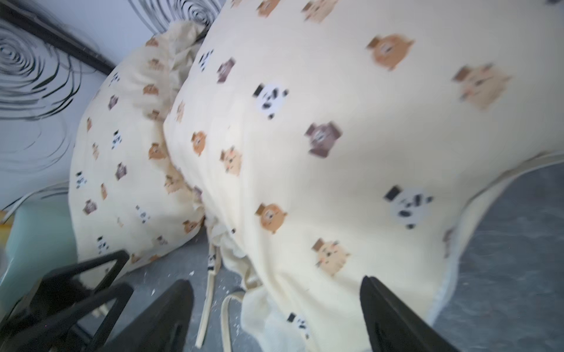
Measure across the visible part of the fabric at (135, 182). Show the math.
Real size: about 43.3 cm
Opposite edges: (135, 50), (136, 268)
Size in pixels = sqrt((136 - 135)^2 + (268 - 50)^2) = 218 px
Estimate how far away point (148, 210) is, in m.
0.341
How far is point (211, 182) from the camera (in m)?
0.242
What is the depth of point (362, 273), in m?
0.171
